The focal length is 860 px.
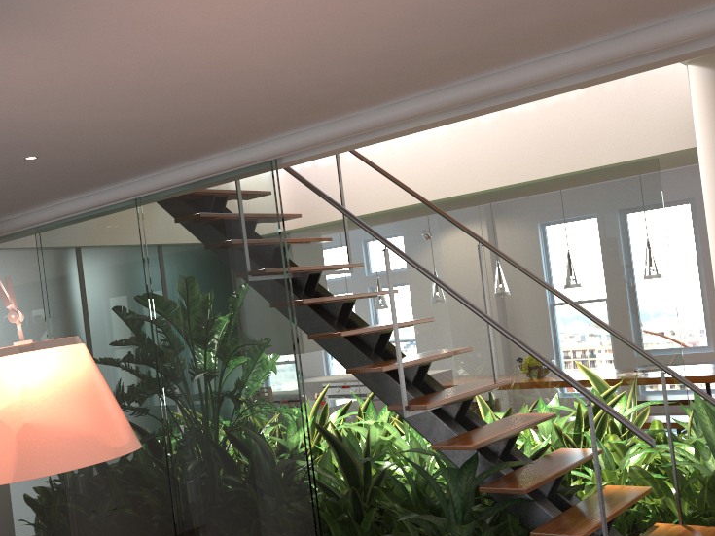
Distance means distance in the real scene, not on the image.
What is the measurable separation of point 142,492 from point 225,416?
30.5 inches

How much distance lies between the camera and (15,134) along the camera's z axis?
2.91 meters

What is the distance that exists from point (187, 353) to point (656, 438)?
2.40m

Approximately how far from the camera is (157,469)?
423cm

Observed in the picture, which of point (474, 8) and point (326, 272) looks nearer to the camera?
point (474, 8)

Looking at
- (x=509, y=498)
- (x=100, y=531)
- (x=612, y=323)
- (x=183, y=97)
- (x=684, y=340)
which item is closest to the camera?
(x=183, y=97)

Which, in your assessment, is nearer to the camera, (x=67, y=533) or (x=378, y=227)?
(x=67, y=533)

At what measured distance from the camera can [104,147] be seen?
3.29 metres

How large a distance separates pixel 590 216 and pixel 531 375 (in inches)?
43.4

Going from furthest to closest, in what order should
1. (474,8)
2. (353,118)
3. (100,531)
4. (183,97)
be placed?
(100,531)
(353,118)
(183,97)
(474,8)

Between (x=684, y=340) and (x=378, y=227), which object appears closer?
(x=378, y=227)

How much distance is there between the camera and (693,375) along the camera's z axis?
7.26m

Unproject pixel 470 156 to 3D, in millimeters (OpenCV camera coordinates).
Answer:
(738, -733, 5743)

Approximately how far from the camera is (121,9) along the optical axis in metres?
1.91

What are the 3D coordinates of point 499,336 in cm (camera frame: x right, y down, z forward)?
(95, 46, 583)

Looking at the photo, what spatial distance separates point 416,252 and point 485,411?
1.32m

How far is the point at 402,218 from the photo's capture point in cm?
626

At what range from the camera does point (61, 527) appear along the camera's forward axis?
482cm

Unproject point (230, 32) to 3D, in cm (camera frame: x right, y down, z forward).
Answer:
(-32, -59, 217)

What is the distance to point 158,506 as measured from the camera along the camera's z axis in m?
4.24

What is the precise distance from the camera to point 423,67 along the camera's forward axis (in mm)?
2759

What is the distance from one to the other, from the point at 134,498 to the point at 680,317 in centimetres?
718

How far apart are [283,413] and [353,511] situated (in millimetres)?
685
